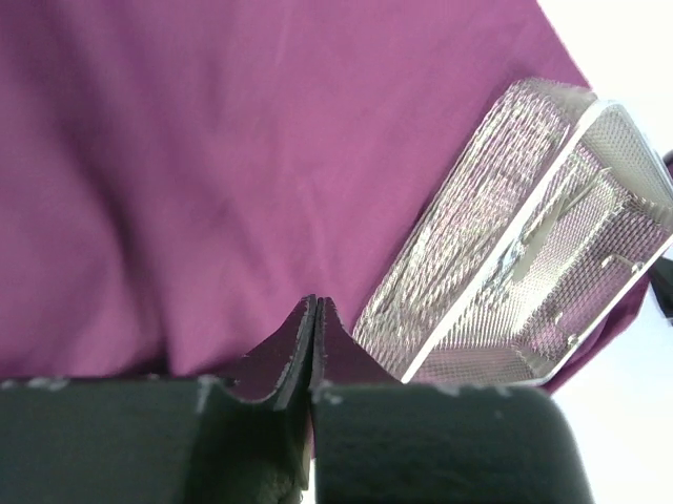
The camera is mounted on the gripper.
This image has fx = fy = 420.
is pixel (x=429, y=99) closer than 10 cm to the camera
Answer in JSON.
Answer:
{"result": false}
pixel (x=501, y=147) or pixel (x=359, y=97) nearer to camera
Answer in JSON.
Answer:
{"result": "pixel (x=359, y=97)"}
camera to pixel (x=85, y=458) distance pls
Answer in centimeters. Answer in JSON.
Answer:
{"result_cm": 2.9}
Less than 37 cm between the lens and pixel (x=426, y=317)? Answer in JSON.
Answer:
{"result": true}
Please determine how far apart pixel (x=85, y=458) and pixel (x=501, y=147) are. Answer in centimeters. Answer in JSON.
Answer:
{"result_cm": 27.1}
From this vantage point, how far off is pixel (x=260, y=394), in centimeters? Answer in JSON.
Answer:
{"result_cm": 6.7}
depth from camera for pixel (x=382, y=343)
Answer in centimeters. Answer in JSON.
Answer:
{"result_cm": 31.2}
